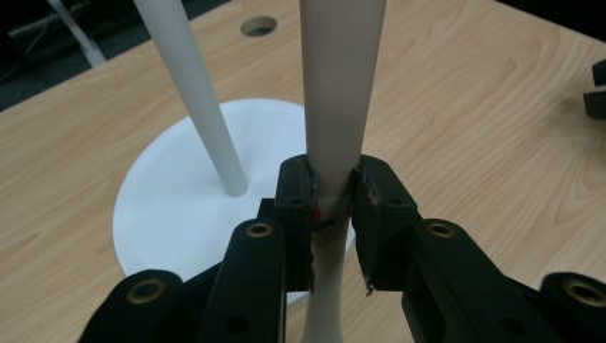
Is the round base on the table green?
No, it is white.

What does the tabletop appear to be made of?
The tabletop appears to be made of light-coloured wood or a wood-effect laminate.

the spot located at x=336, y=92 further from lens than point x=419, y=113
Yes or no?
No

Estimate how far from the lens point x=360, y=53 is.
Somewhere near 0.071 m.

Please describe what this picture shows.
A black robotic gripper holds a pale, rod-like object above a wood-grained table, on which a white post rises from a round white base.

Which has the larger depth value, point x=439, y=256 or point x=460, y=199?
Farther: point x=460, y=199

